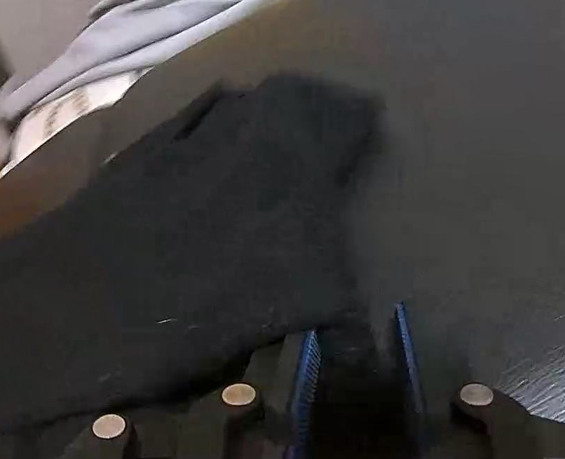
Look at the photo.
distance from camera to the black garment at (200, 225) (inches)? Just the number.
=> 7.4
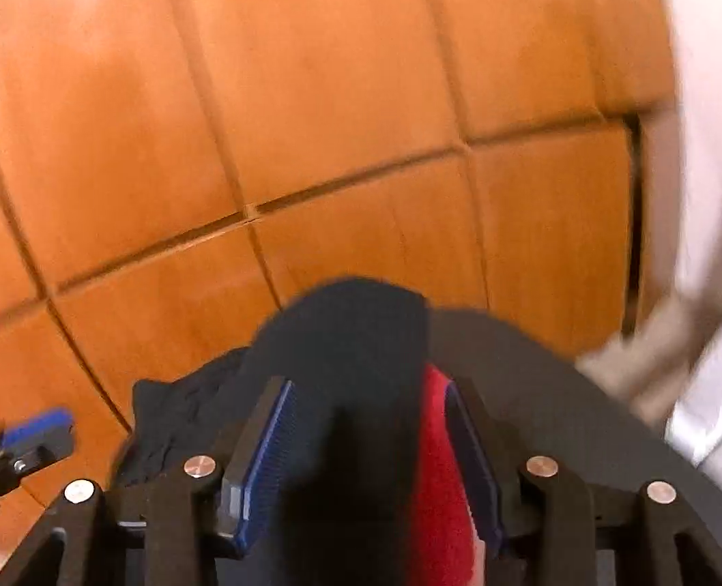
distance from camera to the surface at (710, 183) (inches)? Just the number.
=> 34.4
